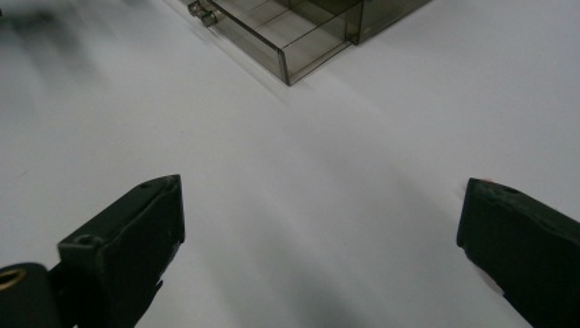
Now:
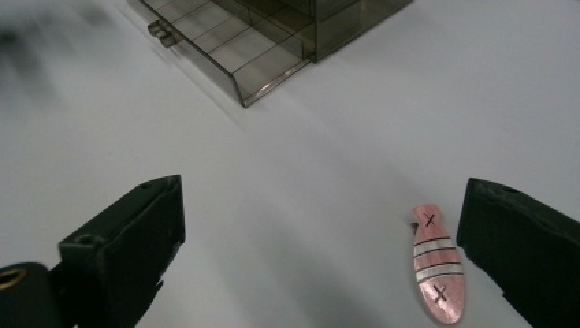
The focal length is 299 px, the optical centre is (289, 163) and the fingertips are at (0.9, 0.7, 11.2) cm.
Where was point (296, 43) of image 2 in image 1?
[339, 23]
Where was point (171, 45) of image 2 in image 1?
[210, 25]
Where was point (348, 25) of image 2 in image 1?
[390, 7]
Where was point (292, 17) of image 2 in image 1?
[331, 0]
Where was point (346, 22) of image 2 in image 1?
[389, 5]
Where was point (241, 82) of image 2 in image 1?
[287, 59]
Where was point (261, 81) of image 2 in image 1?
[304, 60]
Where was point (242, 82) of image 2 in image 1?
[287, 60]
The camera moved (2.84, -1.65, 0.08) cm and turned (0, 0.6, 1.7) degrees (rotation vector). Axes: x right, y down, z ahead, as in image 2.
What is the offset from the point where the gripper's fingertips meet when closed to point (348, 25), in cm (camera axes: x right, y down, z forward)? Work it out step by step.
Match in image 1: (390, 7)
Lens distortion: small
Corrected for the turn = (390, 7) rotated by (0, -0.6, -1.7) degrees = (382, 5)
Shift in x = 382 − 348 = 34 px
Pixels from centre = 382 − 289 = 93 px
Depth = (focal length × move right − pixels from centre × move ahead) ÷ shift = (299 × 2.84 − 93 × 0.08) ÷ 34 = (849.16 − 7.44) ÷ 34 = 841.72 ÷ 34 = 24.8 cm
Right of the camera ≈ 4.9 cm
Down from the camera ≈ -11.6 cm
Offset = (right, down, depth) − fingertips = (4.9, -11.6, 24.8) − (0.9, 0.7, 11.2) = (4.0, -12.3, 13.6) cm
If I closed now, would that point be between the fingertips? no
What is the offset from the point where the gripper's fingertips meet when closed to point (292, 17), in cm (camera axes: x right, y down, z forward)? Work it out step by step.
Match in image 1: (331, 0)
Lens distortion: small
Corrected for the turn = (331, 0) rotated by (0, -0.6, -1.7) degrees = (323, -1)
Shift in x = 323 − 292 = 31 px
Pixels from centre = 323 − 289 = 34 px
Depth = (focal length × move right − pixels from centre × move ahead) ÷ shift = (299 × 2.84 − 34 × 0.08) ÷ 31 = (849.16 − 2.72) ÷ 31 = 846.44 ÷ 31 = 27.3 cm
Right of the camera ≈ 0.2 cm
Down from the camera ≈ -13.5 cm
Offset = (right, down, depth) − fingertips = (0.2, -13.5, 27.3) − (0.9, 0.7, 11.2) = (-0.7, -14.2, 16.1) cm
If I closed now, would that point be between the fingertips? no
